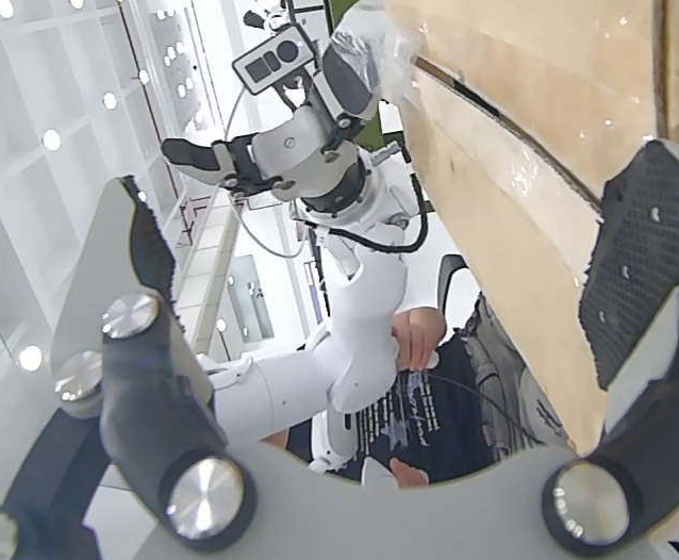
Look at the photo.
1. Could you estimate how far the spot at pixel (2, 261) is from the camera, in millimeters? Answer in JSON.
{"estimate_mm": 5367}
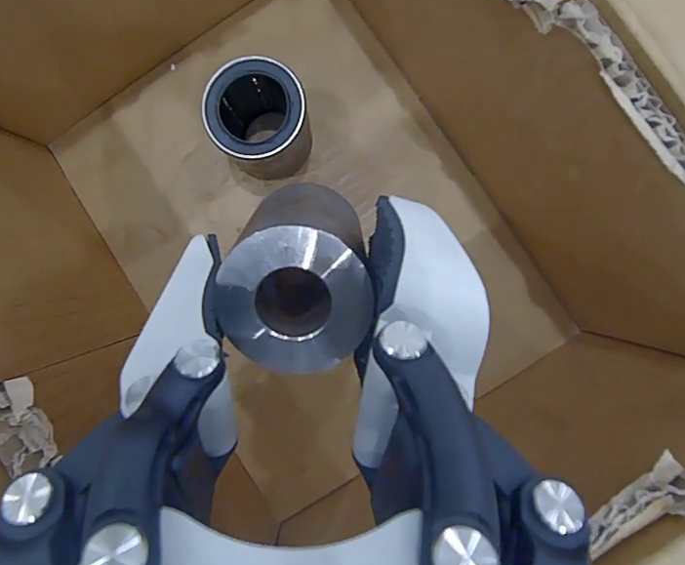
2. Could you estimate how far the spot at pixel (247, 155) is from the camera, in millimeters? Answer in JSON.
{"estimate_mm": 214}
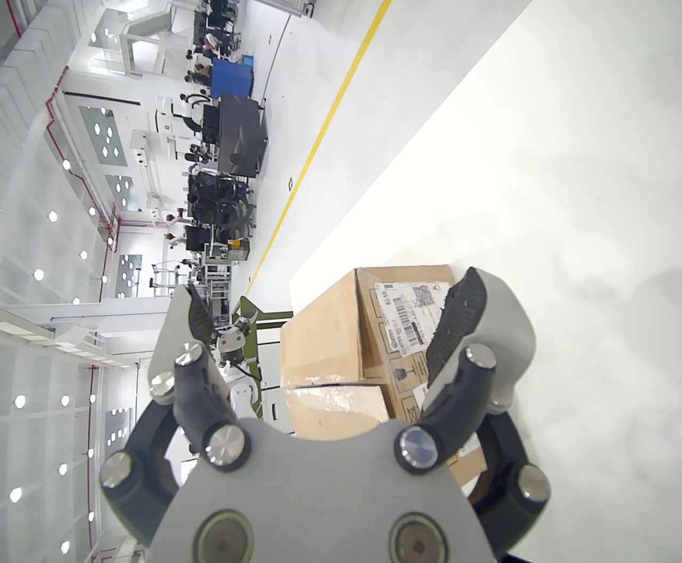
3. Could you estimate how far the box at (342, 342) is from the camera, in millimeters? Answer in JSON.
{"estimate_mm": 328}
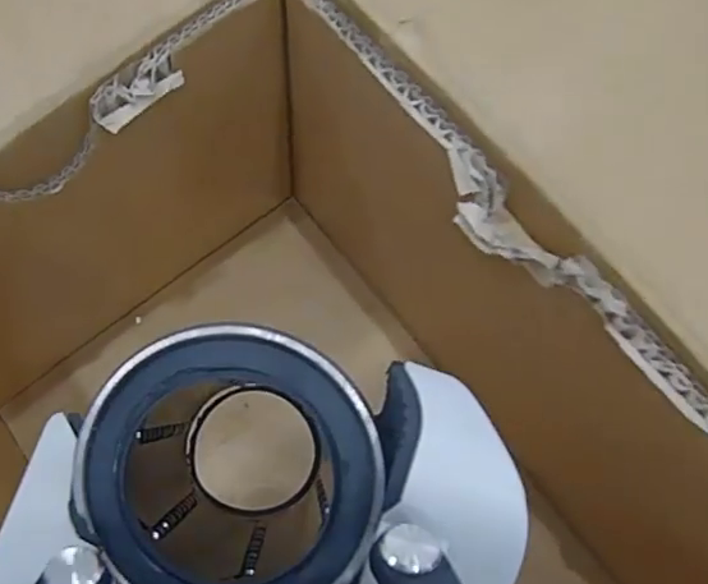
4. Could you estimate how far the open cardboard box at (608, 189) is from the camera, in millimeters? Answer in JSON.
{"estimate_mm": 202}
